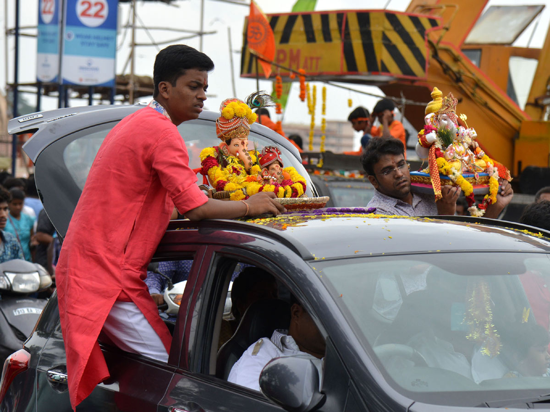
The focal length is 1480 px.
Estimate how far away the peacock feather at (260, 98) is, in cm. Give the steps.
Endpoints: (245, 101), (273, 98)
Physical size ≈ 15.7 cm
Size in pixels = √((273 - 245)² + (101 - 98)²) = 28 px
Depth = focal length × physical size / size in pixels = 1480 × 15.7 / 28 = 829.9 cm
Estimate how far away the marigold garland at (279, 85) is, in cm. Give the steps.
Endpoints: (278, 74), (278, 99)
Physical size ≈ 38.5 cm
Size in pixels = 99 - 74 = 25 px
Depth = focal length × physical size / size in pixels = 1480 × 38.5 / 25 = 2279.2 cm
